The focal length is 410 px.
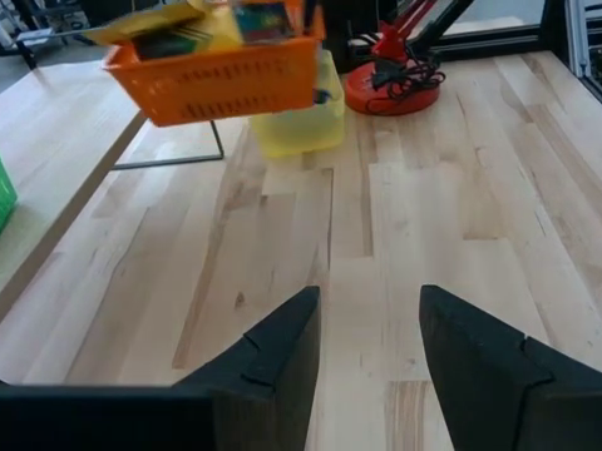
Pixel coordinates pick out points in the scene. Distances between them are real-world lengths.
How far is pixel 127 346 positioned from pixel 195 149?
12.58 inches

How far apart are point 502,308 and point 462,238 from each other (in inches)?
3.41

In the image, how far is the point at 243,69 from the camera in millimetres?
296

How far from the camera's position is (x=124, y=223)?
506mm

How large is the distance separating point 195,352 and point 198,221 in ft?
0.58

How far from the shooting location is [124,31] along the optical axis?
0.975 feet

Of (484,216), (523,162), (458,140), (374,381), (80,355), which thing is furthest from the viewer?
(458,140)

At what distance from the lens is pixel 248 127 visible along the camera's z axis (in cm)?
62.8

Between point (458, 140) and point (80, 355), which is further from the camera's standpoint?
point (458, 140)

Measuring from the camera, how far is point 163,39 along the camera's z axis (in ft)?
0.99

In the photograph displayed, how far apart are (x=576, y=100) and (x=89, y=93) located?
1.994 feet

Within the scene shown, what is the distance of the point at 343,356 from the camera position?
326 millimetres

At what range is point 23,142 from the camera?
0.38 metres

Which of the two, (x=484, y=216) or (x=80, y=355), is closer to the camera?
(x=80, y=355)

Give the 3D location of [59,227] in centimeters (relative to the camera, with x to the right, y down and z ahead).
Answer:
(-15.8, 0.1, 28.0)

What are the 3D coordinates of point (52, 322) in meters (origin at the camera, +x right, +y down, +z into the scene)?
(-0.239, 0.094, 0.410)

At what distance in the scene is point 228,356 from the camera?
0.222 feet
